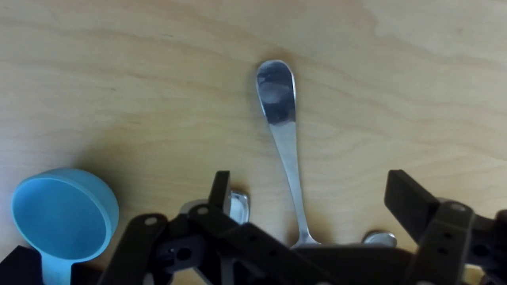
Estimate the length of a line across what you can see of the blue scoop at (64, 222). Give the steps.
Physical size ≈ 7.2 cm
Edges: (27, 242), (115, 197)
Size in pixels = √((115 − 27)² + (242 − 197)²) = 99 px
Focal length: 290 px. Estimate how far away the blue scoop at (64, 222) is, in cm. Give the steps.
Depth = focal length × physical size / size in pixels = 290 × 7.2 / 99 = 21.1 cm
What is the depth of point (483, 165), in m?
0.197
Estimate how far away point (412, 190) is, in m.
0.133
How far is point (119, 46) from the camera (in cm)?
18.7
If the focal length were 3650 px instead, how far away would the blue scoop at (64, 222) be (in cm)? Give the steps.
Depth = focal length × physical size / size in pixels = 3650 × 7.2 / 99 = 265.5 cm
